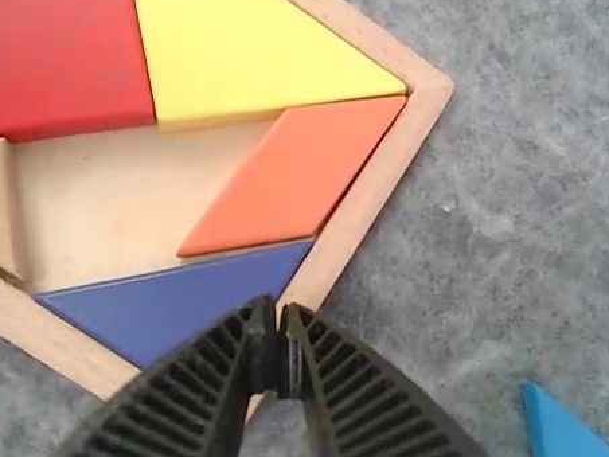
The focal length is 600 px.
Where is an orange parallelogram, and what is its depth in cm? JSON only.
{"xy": [292, 174], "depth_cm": 16.0}
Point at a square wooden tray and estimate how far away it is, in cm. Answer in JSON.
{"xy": [426, 120], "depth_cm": 17.2}
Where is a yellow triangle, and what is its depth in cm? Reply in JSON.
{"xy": [225, 26], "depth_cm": 16.2}
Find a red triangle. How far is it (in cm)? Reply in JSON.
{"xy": [30, 46], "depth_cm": 15.0}
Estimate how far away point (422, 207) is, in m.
0.176
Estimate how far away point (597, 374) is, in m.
0.180
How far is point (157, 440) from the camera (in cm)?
8.8
